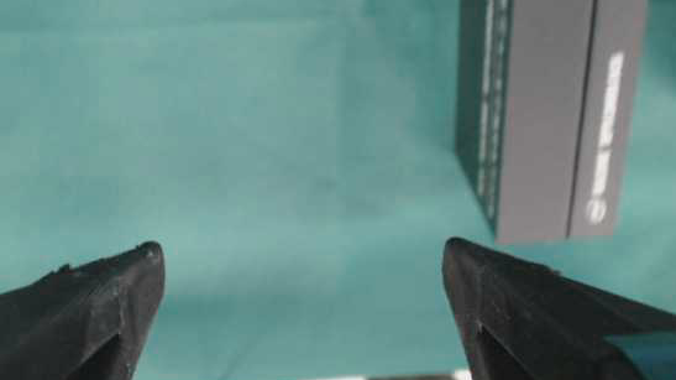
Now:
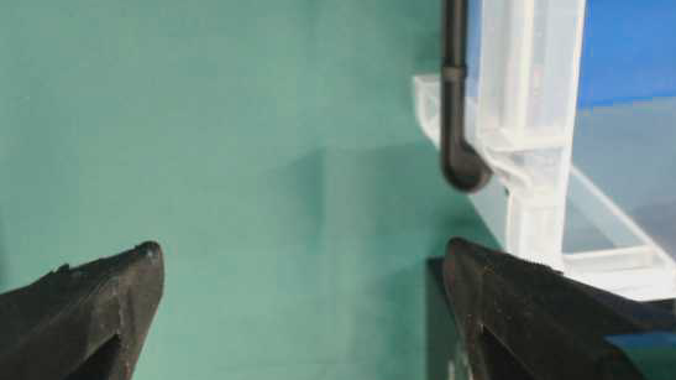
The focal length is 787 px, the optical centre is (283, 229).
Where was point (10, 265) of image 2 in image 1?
out of view
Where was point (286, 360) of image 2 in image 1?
[286, 13]
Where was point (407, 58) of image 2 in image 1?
out of view
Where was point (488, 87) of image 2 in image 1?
out of view
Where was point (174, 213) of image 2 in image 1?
out of view
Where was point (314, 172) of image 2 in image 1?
out of view
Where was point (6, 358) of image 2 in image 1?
on the gripper
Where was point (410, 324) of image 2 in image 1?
out of view
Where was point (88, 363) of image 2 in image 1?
on the gripper
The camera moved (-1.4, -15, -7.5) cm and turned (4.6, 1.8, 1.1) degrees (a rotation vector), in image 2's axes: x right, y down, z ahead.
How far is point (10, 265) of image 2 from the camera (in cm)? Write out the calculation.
In image 1: out of view, so can't triangulate
Estimated depth ≈ 41.5 cm
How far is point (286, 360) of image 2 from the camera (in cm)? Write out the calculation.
In image 1: (286, 13)
Lens distortion: small
Without the rotation = (286, 13) rotated by (-4.6, -1.8, -1.1) degrees = (258, 80)
Disparity in y = 80 − 360 = -280 px
Pixels from centre = 80 − 229 = -149 px
Depth = (focal length × move down − pixels from centre × move ahead) ÷ disparity = (787 × (-15) − (-149) × (-7.5)) ÷ (-280) = (-11805 − 1117.5) ÷ (-280) = -12922.5 ÷ (-280) = 46.2 cm
